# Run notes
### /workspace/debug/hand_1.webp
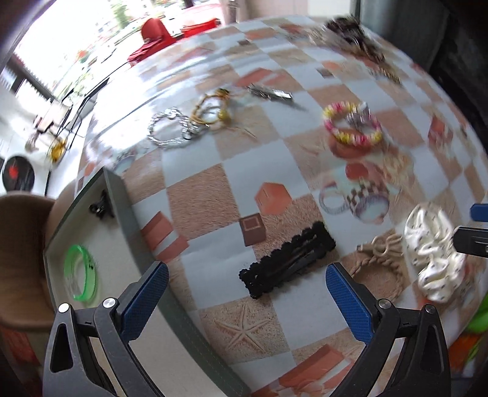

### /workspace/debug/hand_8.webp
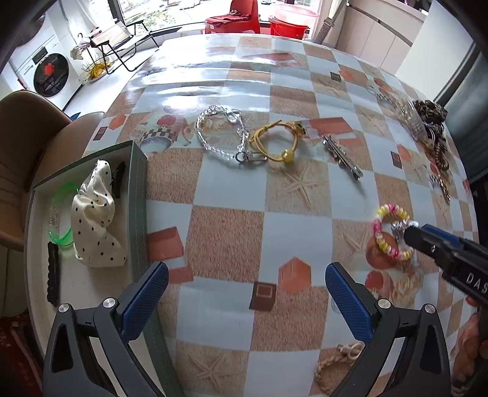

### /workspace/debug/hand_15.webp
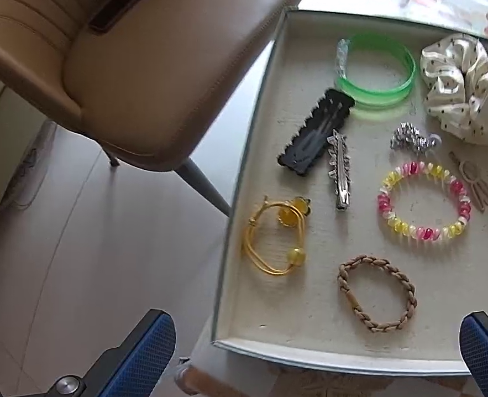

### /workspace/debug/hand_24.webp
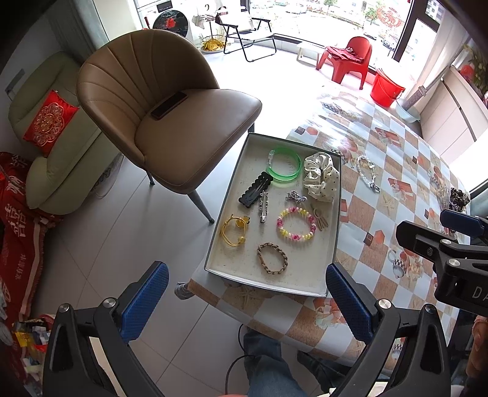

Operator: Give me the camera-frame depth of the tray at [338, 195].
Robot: 344 millimetres.
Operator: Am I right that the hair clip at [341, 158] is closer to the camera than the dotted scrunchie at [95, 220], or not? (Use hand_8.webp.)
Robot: Nope.
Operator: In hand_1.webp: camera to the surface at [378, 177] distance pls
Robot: 156 millimetres.
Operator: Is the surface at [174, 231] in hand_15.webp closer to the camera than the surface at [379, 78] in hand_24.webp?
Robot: Yep.
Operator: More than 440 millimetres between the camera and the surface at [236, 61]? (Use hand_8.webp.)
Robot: Nope.
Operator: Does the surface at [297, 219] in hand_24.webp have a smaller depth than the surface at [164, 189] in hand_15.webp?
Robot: Yep.
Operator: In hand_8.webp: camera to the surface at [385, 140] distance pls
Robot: 208 millimetres.
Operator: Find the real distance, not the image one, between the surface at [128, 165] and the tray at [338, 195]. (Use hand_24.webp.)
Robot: 1292 millimetres.
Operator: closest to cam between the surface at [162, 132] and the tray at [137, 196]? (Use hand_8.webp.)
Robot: The tray at [137, 196].
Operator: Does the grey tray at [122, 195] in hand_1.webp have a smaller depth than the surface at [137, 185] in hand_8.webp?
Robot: Nope.
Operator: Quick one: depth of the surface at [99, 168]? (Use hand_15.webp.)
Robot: 1051 millimetres.
